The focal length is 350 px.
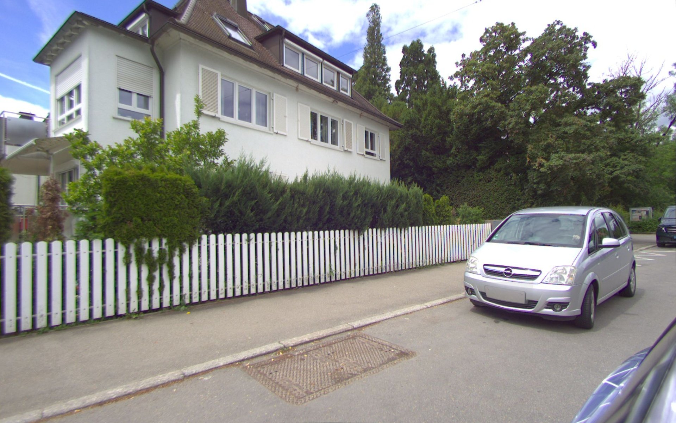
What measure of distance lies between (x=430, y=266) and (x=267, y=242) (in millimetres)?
4730

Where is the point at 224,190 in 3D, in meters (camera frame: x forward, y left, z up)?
(5.82, 1.82, 0.26)

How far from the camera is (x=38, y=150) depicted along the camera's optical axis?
392 inches

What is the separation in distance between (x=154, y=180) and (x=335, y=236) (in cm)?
357

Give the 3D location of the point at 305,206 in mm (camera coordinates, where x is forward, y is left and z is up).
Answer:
(6867, 542, 25)

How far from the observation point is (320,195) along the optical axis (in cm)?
708

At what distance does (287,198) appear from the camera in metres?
6.56

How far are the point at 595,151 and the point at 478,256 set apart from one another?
44.5 ft

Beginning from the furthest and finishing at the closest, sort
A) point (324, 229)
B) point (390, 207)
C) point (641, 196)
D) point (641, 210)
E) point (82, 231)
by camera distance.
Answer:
point (641, 196)
point (641, 210)
point (390, 207)
point (324, 229)
point (82, 231)

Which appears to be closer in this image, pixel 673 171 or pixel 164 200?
pixel 164 200

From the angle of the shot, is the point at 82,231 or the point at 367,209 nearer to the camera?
the point at 82,231

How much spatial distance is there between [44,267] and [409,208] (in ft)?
23.4

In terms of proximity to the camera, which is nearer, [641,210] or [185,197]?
[185,197]

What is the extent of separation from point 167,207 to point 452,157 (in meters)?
17.5

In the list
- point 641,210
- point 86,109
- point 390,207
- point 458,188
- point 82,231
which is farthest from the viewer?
point 641,210

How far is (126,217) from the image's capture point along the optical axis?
486 cm

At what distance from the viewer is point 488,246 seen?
5575 millimetres

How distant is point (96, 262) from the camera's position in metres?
4.62

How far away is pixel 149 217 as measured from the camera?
5.02 meters

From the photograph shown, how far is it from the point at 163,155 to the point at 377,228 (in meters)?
5.07

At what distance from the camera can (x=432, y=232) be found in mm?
9422

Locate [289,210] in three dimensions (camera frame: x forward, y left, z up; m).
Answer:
(6.55, 0.83, -0.06)

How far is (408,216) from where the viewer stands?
8.90 meters
